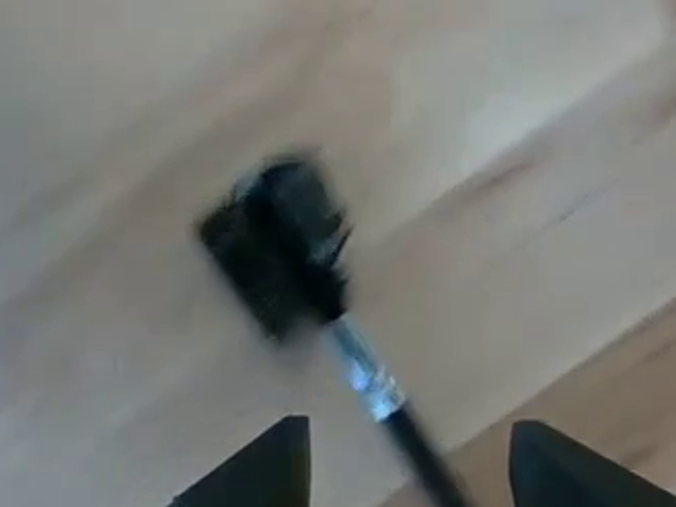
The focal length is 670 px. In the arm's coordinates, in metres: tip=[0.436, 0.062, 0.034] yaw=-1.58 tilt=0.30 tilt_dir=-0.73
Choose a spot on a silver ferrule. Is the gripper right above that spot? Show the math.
Silver ferrule: pixel (372, 382)
Going straight down, the gripper lands at: (391, 423)
Gap right in the image ≈ -0.003 m
Gap up in the image ≈ 0.008 m
Image right, in the arm's axes = (cos(yaw), sin(yaw)) = (cos(-1.58), sin(-1.58)) = (-0.009, -1.000)
Image up, in the arm's axes = (-sin(yaw), cos(yaw)) = (1.000, -0.009)
Move = gap right × image right + gap up × image up = -0.003 × (-0.009, -1.000) + 0.008 × (1.000, -0.009) = (0.008, 0.003) m
Target = tip + move = (0.436, 0.062) + (0.008, 0.003) = (0.444, 0.065) m
Distance to move = √(0.008² + 0.003²) = 0.009 m
Lined up (within 0.02 m)? 0.009 < 0.02, so yes
